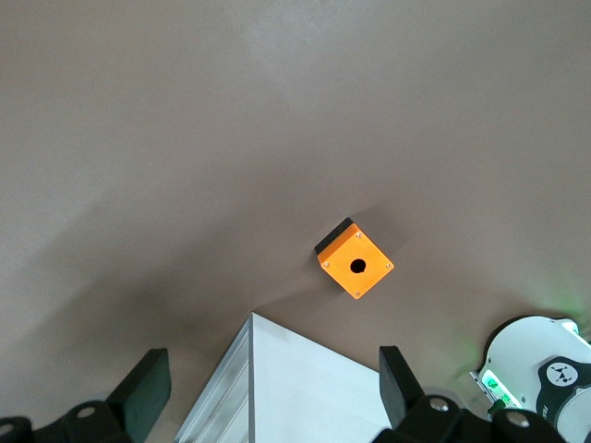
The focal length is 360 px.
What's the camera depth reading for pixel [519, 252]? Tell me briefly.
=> 571 millimeters, roughly.
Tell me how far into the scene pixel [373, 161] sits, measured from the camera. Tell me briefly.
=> 502 millimeters from the camera.
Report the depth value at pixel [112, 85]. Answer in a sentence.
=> It's about 440 millimeters away.
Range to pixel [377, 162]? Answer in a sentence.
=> That's 503 millimeters.
